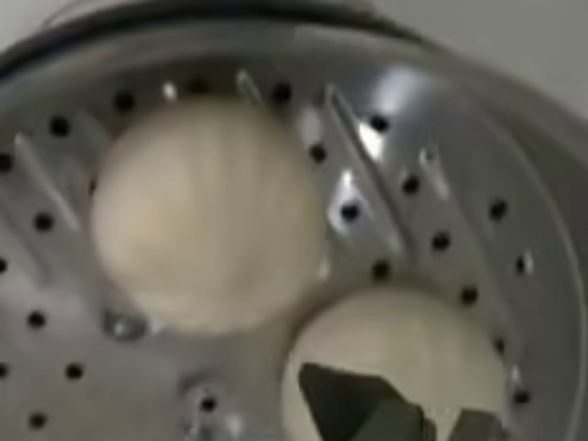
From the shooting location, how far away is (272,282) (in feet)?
0.862

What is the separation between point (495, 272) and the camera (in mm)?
323

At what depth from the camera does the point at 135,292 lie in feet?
0.863

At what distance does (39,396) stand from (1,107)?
0.457 feet

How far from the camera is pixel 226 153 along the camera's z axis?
0.250 m

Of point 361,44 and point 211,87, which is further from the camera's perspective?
point 211,87

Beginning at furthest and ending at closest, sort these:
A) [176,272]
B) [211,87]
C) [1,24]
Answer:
[1,24] → [211,87] → [176,272]

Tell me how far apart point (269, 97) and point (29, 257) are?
3.90 inches

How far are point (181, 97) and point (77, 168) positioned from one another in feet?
0.139

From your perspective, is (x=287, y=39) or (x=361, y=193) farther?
(x=361, y=193)

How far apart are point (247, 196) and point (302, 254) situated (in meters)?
0.028

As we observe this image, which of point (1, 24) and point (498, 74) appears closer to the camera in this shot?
point (498, 74)

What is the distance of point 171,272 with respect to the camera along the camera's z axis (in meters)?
0.253

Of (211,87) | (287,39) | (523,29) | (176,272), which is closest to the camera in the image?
(287,39)

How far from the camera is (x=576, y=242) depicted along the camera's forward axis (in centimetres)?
31.9

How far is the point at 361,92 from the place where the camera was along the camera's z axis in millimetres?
290

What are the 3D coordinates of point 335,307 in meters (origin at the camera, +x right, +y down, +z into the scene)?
(0.013, 0.031, 0.307)

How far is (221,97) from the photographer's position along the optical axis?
276 millimetres

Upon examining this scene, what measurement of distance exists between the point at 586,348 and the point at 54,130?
20.8 centimetres

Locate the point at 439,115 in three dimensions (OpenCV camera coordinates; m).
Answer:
(0.047, -0.035, 0.297)

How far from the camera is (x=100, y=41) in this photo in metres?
0.206

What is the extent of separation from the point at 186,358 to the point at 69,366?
0.141 ft

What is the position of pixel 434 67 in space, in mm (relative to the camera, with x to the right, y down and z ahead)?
(34, -38, 221)
